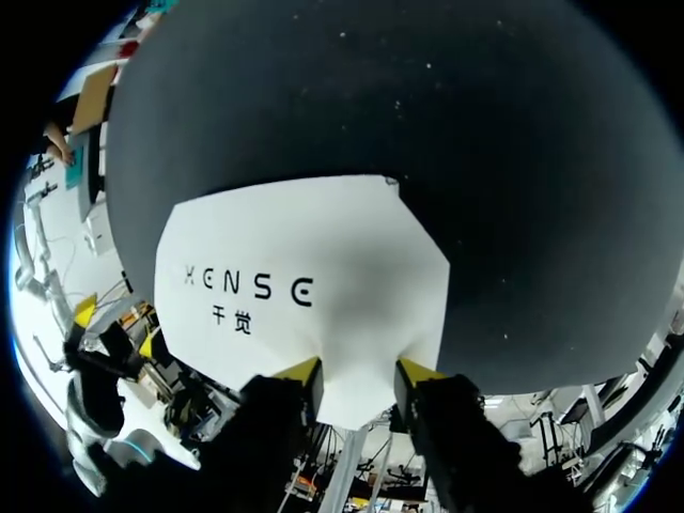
the lid at (311, 277) distance from viewpoint: 112 mm
the surface at (203, 402) depth: 2047 mm
the surface at (347, 446) z-depth: 780 mm
distance from camera to the surface at (331, 391): 113 mm
the surface at (185, 326) distance from viewpoint: 141 mm
lens-to-surface at (332, 203) distance: 109 mm
distance from camera to the surface at (374, 157): 134 mm
lens-to-surface at (296, 181) distance: 115 mm
